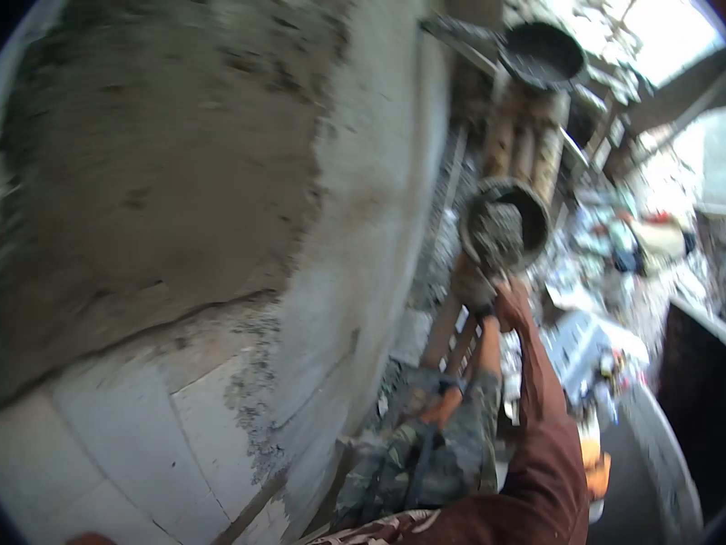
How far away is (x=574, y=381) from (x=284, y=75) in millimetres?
2540

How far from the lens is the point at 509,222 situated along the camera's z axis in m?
0.584

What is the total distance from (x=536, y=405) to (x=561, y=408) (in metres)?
0.048

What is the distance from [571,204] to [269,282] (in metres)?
2.581

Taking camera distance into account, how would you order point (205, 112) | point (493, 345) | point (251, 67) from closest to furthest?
point (205, 112), point (251, 67), point (493, 345)

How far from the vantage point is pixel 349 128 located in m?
0.648

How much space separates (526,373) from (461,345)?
62.5 centimetres

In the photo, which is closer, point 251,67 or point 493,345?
point 251,67

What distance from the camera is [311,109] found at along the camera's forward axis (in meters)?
0.487

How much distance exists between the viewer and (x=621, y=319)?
1935 millimetres

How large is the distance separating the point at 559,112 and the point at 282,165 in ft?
2.789

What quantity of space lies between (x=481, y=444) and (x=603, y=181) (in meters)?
2.529

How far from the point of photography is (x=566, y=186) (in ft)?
6.394

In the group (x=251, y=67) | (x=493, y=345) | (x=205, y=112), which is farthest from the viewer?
(x=493, y=345)

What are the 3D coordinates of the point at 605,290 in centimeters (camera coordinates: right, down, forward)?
(235.7, 16.6, 194.3)

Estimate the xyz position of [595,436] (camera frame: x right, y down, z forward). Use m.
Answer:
(2.270, 1.584, 1.637)

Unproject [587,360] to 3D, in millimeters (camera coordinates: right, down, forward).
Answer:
(1715, 664, 1535)

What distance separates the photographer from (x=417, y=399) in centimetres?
114.5

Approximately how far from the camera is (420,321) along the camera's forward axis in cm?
273.5

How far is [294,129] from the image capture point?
1.535 ft

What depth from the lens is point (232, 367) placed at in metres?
0.531

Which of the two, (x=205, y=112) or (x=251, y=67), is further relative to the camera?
(x=251, y=67)
